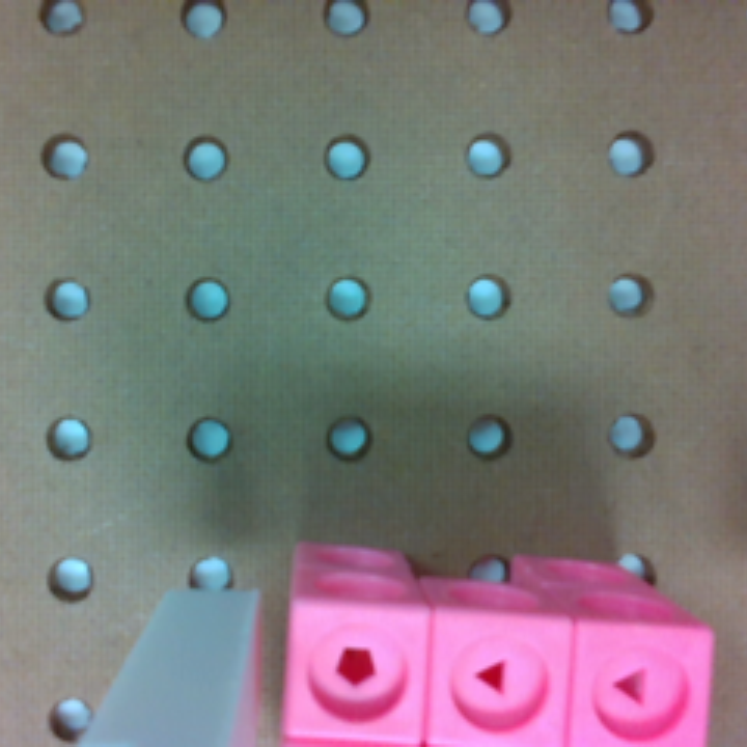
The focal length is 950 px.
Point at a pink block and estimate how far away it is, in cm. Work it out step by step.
Position in the image: (499, 639)
Edge pixels: (431, 662), (571, 662)
Apparent size = 571 - 431 = 140 px
True size: about 1.9 cm
Depth = focal length * true size / apparent size = 950 * 1.9 / 140 = 12.9 cm
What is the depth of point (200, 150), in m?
0.174
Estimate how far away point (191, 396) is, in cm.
17.2
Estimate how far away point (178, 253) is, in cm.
17.2
